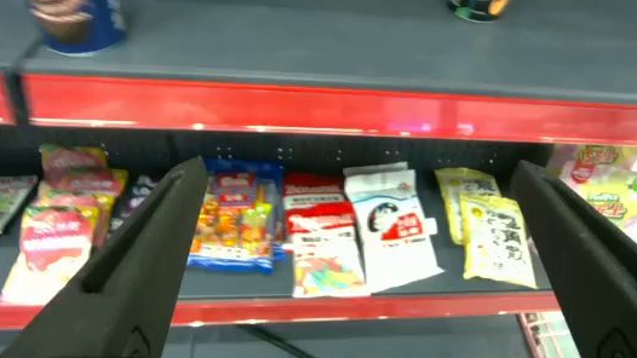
Going straight from the snack bags at x=369, y=225 to the spot at pixel x=240, y=221 covers 22.6 centimetres.
The snack bags at x=369, y=225 is at a depth of 69.8 centimetres.
distance from the spot at pixel x=520, y=257 to the spot at pixel x=127, y=195 is roughly 72.6 centimetres
